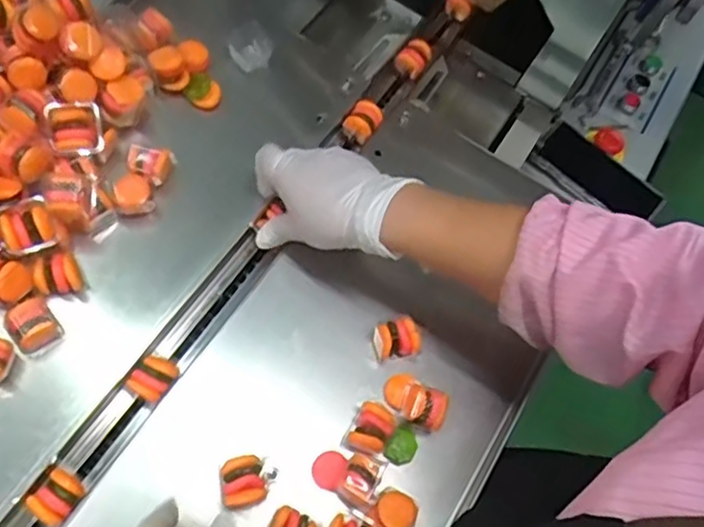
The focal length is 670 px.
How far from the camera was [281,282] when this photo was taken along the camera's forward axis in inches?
21.75

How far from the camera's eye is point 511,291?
44.1cm

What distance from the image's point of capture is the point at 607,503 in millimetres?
270

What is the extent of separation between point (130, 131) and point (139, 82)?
0.048 meters

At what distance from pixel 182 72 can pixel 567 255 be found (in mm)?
375

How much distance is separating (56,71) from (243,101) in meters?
0.166

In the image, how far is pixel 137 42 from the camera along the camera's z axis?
587 mm

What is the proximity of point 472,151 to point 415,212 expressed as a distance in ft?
0.717

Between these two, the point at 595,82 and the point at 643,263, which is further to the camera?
the point at 595,82

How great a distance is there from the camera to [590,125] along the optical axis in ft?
2.980

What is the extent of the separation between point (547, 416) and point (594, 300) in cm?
44.7

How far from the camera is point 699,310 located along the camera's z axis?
360mm

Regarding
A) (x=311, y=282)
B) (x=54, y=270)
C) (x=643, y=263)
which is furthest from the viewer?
(x=311, y=282)

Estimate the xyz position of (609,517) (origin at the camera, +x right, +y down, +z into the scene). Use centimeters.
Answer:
(10.0, 9.9, 26.0)

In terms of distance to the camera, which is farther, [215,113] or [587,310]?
[215,113]

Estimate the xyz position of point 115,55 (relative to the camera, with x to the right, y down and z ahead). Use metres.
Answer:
(-0.199, -0.175, 0.561)

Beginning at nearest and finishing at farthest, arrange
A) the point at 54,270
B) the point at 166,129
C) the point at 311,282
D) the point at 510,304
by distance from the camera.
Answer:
the point at 510,304, the point at 54,270, the point at 311,282, the point at 166,129

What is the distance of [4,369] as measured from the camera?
471mm

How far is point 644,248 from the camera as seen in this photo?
1.320 feet

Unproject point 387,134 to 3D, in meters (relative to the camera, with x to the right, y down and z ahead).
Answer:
(0.040, -0.148, 0.762)

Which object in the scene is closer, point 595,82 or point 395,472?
point 395,472

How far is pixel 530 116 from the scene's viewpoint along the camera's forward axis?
72.3 cm

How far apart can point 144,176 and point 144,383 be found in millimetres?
166
